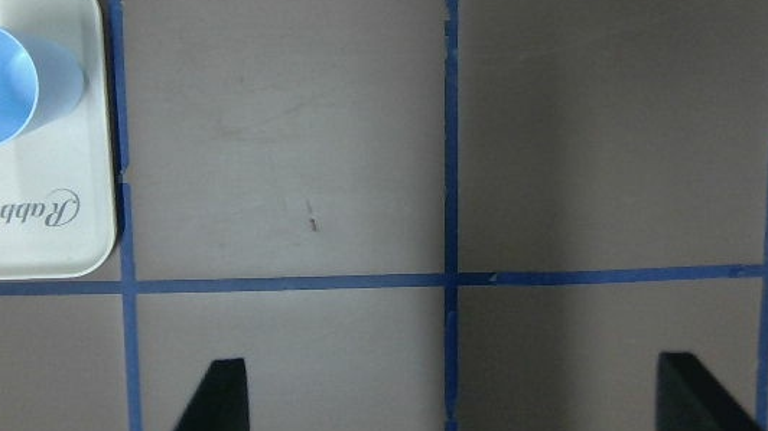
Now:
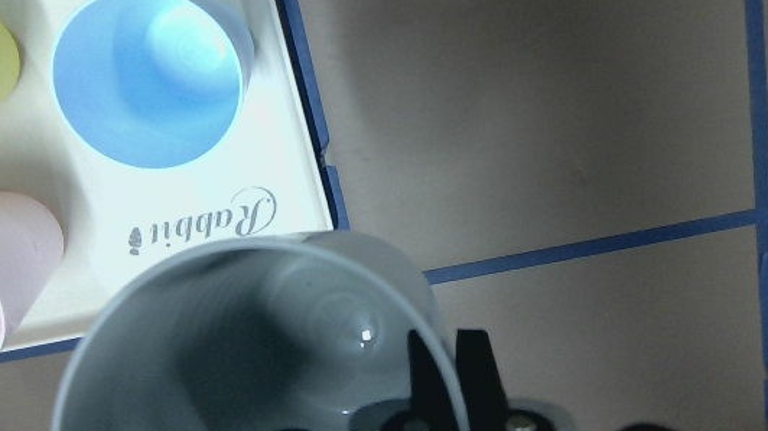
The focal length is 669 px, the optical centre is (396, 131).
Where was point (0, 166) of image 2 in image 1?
out of view
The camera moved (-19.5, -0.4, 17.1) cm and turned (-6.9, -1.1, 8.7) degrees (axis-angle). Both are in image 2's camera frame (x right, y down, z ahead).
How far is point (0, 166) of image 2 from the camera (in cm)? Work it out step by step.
Same point in image 1: out of view, so can't triangulate
Depth: about 32.8 cm
